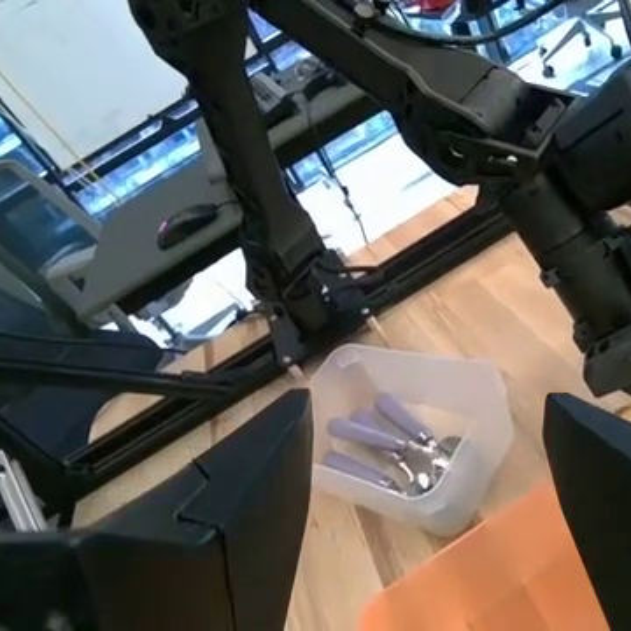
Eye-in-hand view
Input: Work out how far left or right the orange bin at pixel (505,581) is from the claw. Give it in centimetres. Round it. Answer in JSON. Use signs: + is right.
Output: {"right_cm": 7}
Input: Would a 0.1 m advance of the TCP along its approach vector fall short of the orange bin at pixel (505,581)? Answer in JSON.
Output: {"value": true}
